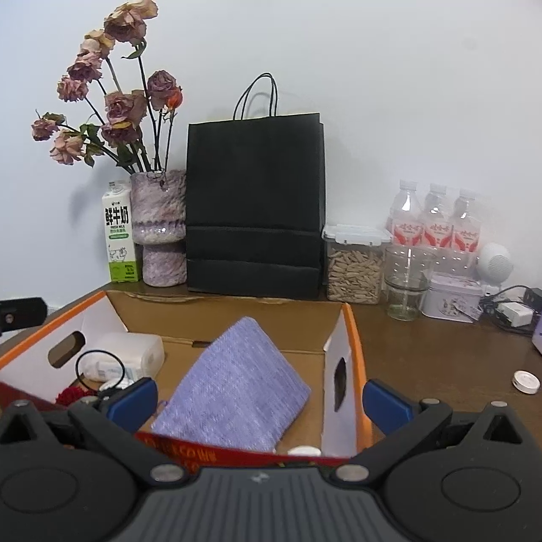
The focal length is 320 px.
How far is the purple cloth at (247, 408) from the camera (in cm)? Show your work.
Real size ~ 9.5 cm
Edge pixels: (191, 367), (282, 434)
Size in pixels = sqrt((282 - 191)**2 + (434 - 367)**2) = 113 px
Distance = focal length * real size / size in pixels = 320 * 9.5 / 113 = 26.9 cm
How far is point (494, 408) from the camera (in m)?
0.07
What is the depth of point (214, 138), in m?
0.51
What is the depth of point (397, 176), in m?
0.54
